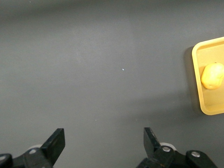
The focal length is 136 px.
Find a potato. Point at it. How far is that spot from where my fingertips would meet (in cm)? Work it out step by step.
Where the fingertips would meet: at (104, 136), depth ~ 16.4 cm
Potato: at (213, 76), depth ~ 44.5 cm
Forward = object depth - fingertip depth = 44.5 - 16.4 = 28.1 cm
Right of the fingertips ~ 34.1 cm
Down from the fingertips ~ -9.3 cm
Total distance = sqrt(forward**2 + right**2 + down**2) = sqrt(28.1**2 + 34.1**2 + (-9.3)**2) = 45.2 cm
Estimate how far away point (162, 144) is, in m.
0.116
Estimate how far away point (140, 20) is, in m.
0.487
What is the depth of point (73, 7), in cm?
49.4
